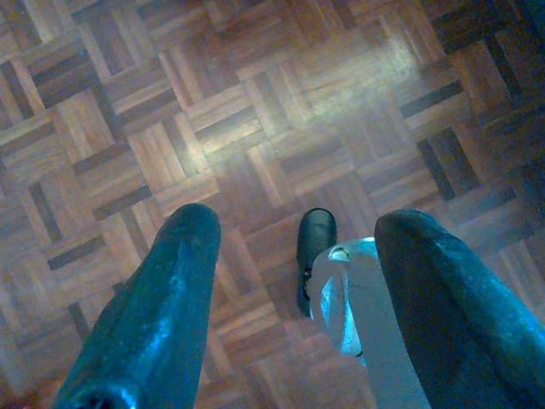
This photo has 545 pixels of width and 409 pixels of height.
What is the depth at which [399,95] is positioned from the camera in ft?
2.179

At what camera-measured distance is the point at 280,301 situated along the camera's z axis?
2.221 feet

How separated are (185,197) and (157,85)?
9.11 inches

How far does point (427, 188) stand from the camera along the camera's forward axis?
0.664 m

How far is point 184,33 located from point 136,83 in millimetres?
138

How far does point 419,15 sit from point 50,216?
84.2 cm

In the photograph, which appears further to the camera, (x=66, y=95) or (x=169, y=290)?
(x=66, y=95)

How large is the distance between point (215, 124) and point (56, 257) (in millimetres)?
423

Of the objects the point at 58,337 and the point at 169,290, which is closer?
the point at 169,290

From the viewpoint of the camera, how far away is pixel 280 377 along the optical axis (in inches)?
26.65

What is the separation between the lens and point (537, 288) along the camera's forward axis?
65.6cm

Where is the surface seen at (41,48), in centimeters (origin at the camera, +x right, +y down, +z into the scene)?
(-47.5, -32.5, 69.7)

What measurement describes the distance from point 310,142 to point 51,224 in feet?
1.807

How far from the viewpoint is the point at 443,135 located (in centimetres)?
66.3

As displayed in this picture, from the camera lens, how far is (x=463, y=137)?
0.660 metres

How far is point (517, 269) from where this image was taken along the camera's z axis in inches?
25.89

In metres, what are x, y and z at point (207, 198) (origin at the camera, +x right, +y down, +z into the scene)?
(-0.131, -0.015, 0.683)

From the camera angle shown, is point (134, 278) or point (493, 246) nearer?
point (134, 278)

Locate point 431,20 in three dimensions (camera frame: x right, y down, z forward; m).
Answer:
(0.310, -0.365, 0.664)

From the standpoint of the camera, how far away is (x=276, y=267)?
677 millimetres

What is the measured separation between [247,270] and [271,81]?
1.232 ft
